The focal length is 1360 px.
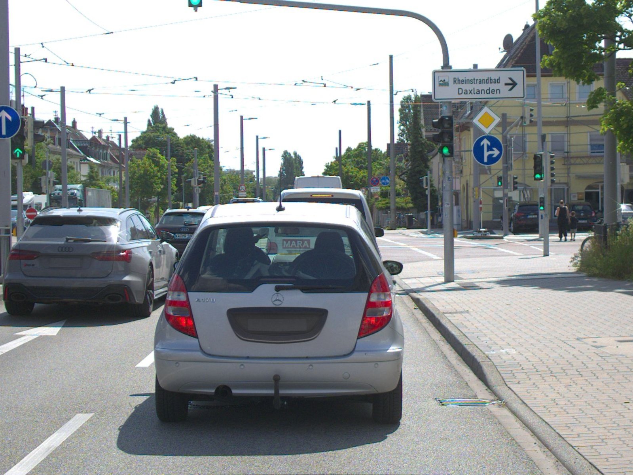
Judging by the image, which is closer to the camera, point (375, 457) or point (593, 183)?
point (375, 457)

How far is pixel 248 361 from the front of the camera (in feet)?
29.2

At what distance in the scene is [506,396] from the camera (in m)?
11.3

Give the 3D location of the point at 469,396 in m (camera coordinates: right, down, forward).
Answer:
(1.27, 1.31, 11.31)

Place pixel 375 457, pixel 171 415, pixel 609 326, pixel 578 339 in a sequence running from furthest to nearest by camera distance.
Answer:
1. pixel 609 326
2. pixel 578 339
3. pixel 171 415
4. pixel 375 457

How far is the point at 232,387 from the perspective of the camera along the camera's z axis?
888 cm

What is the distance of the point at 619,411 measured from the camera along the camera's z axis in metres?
10.1

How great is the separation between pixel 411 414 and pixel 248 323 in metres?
1.28

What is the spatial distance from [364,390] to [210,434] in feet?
3.83

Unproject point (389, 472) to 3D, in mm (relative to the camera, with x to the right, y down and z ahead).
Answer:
(424, 1356, 7870)

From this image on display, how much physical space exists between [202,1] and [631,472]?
63.7 ft

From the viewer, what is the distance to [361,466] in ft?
27.0

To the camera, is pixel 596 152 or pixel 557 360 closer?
pixel 557 360

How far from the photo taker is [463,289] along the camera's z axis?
23585 mm

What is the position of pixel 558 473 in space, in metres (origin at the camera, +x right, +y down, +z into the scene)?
(1.44, 1.40, 8.08)

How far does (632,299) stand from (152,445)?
12.1m

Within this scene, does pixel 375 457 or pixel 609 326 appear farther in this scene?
pixel 609 326

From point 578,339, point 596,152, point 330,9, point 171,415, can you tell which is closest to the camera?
point 171,415

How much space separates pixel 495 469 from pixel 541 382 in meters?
3.69

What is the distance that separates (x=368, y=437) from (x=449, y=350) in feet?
18.9

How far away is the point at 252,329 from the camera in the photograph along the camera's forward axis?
8998mm

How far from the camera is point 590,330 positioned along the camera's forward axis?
1521cm

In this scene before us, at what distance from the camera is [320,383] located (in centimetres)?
882
